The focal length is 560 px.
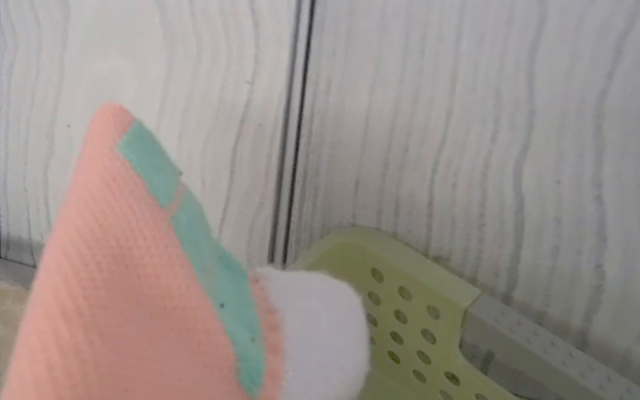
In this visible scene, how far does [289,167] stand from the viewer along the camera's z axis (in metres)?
0.280

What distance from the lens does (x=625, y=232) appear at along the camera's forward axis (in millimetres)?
249

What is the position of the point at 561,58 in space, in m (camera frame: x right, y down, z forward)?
(0.077, -0.043, 0.222)

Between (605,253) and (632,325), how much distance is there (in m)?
0.034

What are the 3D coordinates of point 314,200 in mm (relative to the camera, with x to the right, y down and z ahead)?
(-6, 2, 287)

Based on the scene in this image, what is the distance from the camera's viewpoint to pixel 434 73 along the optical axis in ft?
0.776

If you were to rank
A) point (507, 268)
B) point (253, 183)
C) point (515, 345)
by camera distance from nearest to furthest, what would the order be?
point (515, 345)
point (507, 268)
point (253, 183)

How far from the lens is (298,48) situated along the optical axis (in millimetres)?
245

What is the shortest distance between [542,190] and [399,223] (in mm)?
58

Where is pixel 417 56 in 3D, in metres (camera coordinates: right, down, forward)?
(0.033, -0.050, 0.234)

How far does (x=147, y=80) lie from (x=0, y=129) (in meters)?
0.127

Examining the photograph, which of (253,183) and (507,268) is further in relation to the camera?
(253,183)

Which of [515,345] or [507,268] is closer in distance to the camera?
[515,345]

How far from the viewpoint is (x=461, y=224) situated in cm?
26.7

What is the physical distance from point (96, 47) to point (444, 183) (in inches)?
7.00

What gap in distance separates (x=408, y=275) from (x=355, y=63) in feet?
0.280

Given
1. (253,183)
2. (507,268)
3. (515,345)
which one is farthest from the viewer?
(253,183)

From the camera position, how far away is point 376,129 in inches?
10.09

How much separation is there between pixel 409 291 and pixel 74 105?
0.200m

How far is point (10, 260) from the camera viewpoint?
38.3cm

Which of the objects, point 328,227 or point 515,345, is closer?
point 515,345

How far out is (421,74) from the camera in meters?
0.238

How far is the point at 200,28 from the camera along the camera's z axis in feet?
0.830
